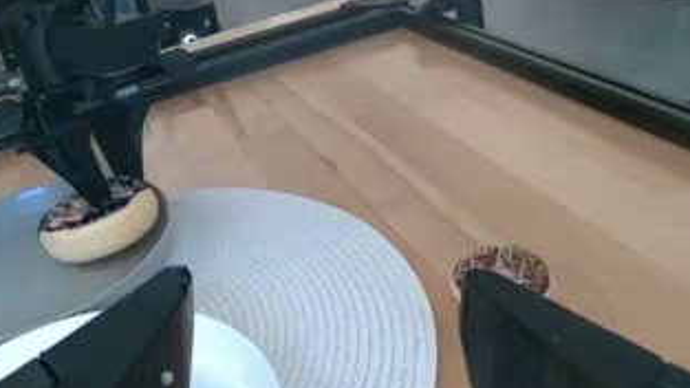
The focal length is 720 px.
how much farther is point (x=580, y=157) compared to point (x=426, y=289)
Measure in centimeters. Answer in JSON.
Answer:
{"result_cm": 9.6}
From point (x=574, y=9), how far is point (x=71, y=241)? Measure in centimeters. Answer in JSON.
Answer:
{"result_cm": 309.6}
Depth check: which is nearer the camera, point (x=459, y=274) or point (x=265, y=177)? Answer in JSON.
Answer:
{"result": "point (x=459, y=274)"}
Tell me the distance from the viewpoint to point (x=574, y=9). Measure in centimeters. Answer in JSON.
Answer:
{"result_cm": 319.1}
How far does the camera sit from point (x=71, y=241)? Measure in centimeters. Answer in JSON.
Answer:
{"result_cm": 43.2}
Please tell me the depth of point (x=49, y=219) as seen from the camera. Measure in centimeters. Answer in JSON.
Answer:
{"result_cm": 45.5}
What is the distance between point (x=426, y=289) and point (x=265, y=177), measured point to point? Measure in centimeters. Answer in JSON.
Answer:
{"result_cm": 19.1}
